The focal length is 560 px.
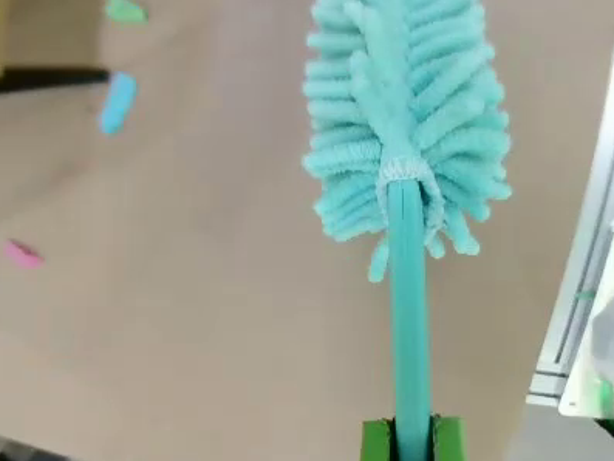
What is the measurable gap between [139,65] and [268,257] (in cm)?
19.0

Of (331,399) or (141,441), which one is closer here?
(331,399)

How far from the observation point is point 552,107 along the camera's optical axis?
39.3cm

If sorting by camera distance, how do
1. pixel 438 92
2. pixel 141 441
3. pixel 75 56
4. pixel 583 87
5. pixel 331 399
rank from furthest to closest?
pixel 141 441
pixel 331 399
pixel 75 56
pixel 583 87
pixel 438 92

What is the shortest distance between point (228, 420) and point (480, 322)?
0.250 m

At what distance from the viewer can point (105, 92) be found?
44.1 centimetres

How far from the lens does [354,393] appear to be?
0.481m

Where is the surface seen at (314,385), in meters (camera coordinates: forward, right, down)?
(0.484, 0.005, 0.137)

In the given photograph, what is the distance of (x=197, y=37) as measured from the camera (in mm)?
420

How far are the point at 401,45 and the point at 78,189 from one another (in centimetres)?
38.0

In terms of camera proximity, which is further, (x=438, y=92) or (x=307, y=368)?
(x=307, y=368)

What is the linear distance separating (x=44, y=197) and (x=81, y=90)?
0.337 feet

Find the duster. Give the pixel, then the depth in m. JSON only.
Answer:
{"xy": [407, 96], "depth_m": 0.162}

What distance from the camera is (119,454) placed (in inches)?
21.29

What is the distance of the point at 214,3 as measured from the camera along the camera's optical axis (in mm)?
411

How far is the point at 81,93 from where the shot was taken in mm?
445

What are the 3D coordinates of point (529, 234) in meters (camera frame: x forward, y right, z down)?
(0.422, 0.175, 0.001)

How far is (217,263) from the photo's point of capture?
467mm
